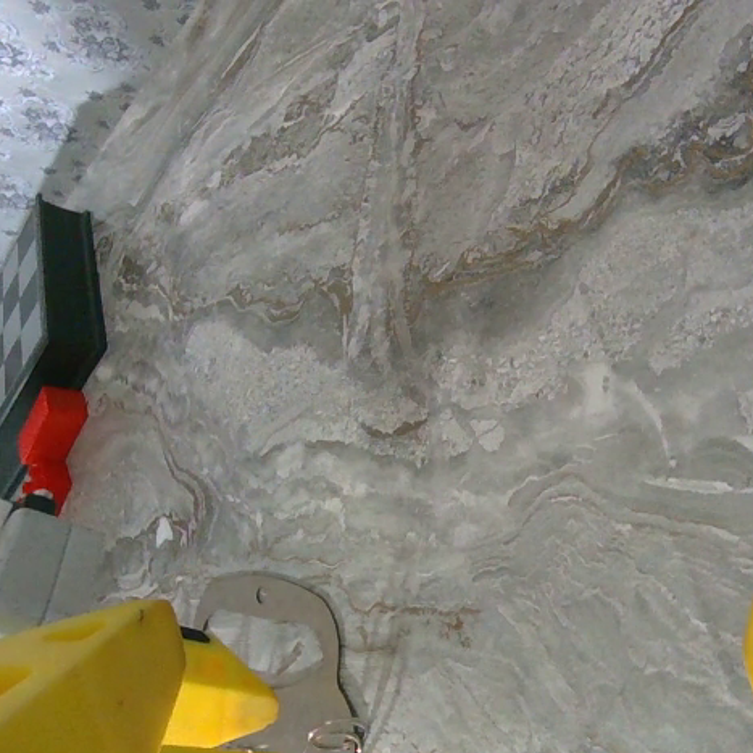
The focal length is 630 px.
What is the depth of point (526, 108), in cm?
25.1
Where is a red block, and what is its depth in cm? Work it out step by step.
Position in the image: (58, 415)
Opposite edges: (36, 462), (70, 391)
Apparent size = sqrt((70 - 36)^2 + (462 - 391)^2) = 79 px
True size: about 6.4 cm
Depth = focal length * true size / apparent size = 630 * 6.4 / 79 = 51.0 cm
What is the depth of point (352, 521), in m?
0.276
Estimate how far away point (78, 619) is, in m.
0.084
